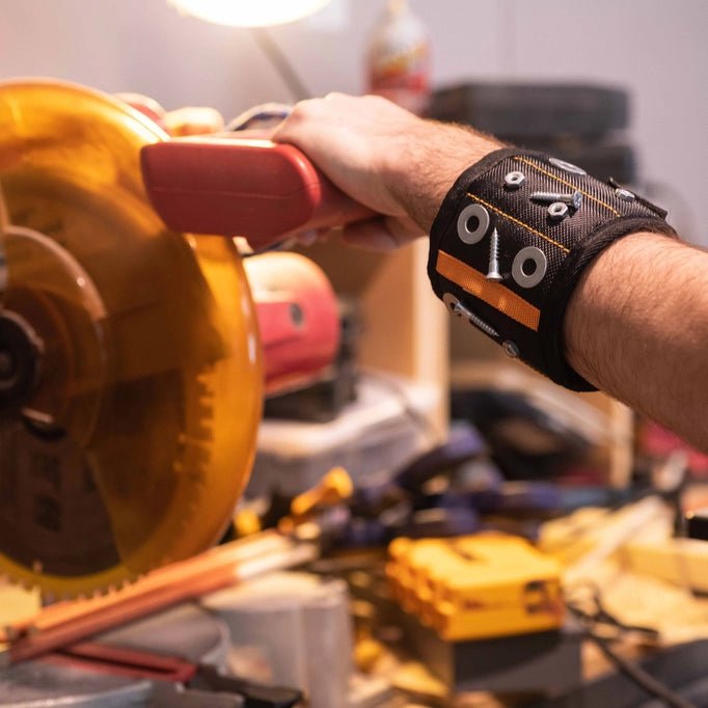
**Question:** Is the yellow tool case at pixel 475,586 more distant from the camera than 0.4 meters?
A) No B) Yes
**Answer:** B) Yes

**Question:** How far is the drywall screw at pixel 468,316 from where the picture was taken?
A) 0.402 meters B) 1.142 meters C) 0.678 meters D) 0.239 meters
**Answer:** C) 0.678 meters

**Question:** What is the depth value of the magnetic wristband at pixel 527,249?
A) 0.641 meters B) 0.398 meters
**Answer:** A) 0.641 meters

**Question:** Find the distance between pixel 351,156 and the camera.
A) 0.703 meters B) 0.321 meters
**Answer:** A) 0.703 meters

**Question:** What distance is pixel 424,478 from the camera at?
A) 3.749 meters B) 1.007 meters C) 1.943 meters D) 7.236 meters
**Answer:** B) 1.007 meters

